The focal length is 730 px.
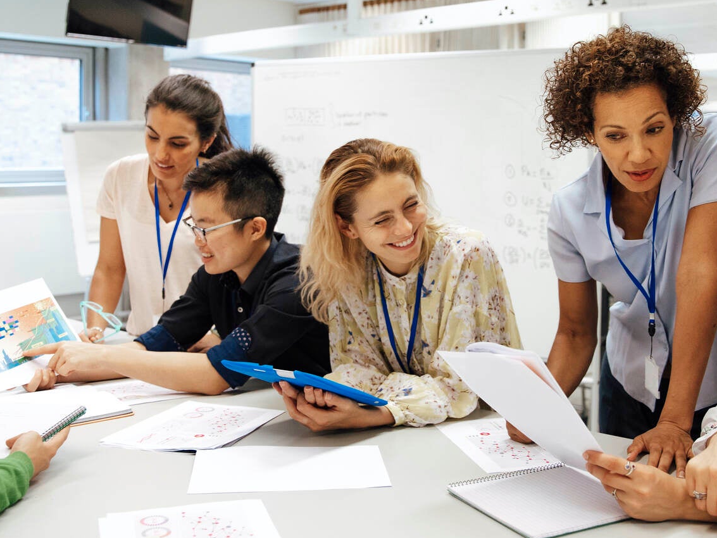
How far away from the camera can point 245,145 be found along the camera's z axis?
5909mm

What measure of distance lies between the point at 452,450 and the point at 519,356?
392mm

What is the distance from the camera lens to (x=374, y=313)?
5.48 feet

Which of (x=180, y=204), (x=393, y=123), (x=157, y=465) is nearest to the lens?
(x=157, y=465)

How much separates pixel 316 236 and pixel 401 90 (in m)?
1.82

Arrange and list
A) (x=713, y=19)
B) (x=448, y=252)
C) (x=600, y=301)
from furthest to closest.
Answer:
(x=713, y=19) > (x=600, y=301) > (x=448, y=252)

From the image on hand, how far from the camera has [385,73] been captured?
335cm

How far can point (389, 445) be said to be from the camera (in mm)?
1417

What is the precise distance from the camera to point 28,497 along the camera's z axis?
3.93 ft

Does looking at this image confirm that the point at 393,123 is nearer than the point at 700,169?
No

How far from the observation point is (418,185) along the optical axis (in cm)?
171

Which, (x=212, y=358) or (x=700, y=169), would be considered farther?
(x=212, y=358)

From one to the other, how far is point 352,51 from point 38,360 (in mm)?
4277

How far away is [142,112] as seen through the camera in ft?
16.5

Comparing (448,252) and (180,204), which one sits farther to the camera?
(180,204)

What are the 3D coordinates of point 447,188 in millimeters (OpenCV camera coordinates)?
(388, -351, 3204)

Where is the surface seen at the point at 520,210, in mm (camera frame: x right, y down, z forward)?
(669, -242, 3019)

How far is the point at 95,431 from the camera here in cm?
152

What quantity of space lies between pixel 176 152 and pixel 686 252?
1.47 metres

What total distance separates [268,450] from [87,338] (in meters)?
0.90

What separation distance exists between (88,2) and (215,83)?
2.74 meters

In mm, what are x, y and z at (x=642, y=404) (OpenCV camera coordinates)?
(640, 304, 1648)

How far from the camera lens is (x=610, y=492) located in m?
1.11
